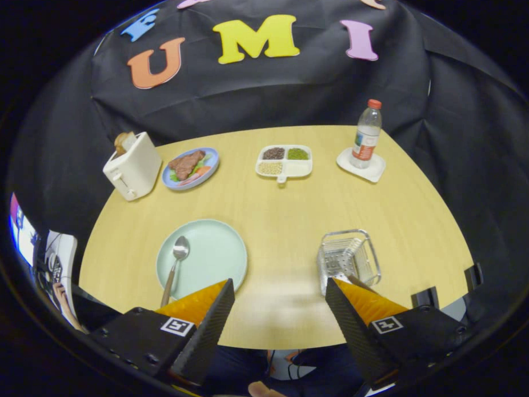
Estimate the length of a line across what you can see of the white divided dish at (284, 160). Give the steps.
Real size ≈ 16.2 cm
Edge pixels: (256, 164), (312, 164)
Size in pixels = 312 - 256 = 56 px
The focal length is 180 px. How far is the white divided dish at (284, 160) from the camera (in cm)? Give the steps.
Distance = focal length * real size / size in pixels = 180 * 16.2 / 56 = 52.1 cm
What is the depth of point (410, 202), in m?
0.406
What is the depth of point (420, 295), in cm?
22.1
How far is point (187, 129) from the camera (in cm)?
77.4
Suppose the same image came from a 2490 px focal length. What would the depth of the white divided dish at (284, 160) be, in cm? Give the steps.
Distance = focal length * real size / size in pixels = 2490 * 16.2 / 56 = 720.3 cm
